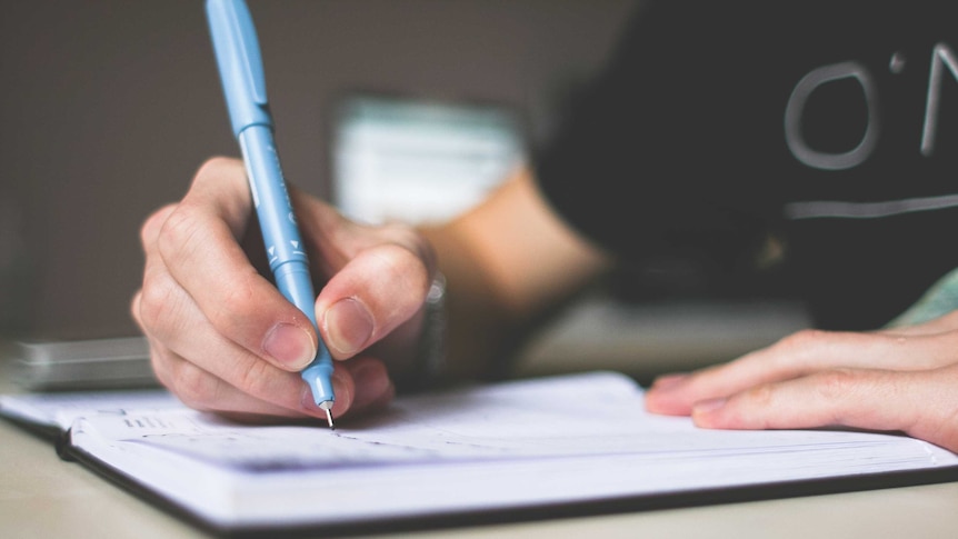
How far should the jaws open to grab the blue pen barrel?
Around 0.4 in
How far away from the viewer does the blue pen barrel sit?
Around 11.7 in
